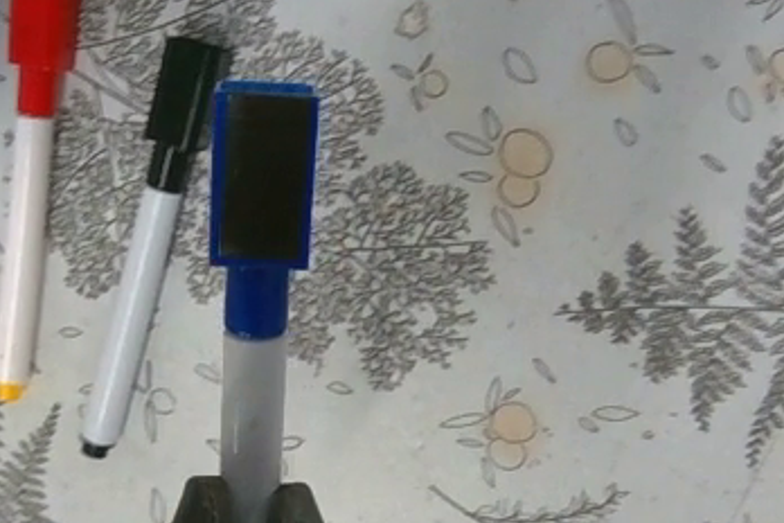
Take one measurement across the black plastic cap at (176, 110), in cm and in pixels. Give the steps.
Real span ≈ 3.4 cm
Endpoints: (152, 186), (200, 41)
Apparent span = sqrt((200 - 152)^2 + (186 - 41)^2) = 153 px
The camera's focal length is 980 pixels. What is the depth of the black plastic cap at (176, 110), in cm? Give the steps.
Distance from the camera = focal length * real span / apparent span = 980 * 3.4 / 153 = 21.8 cm
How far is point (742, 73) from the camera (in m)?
0.192
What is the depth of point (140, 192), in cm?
23.4
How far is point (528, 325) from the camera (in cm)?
21.7
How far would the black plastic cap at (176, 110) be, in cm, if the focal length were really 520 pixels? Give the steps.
Distance from the camera = focal length * real span / apparent span = 520 * 3.4 / 153 = 11.6 cm
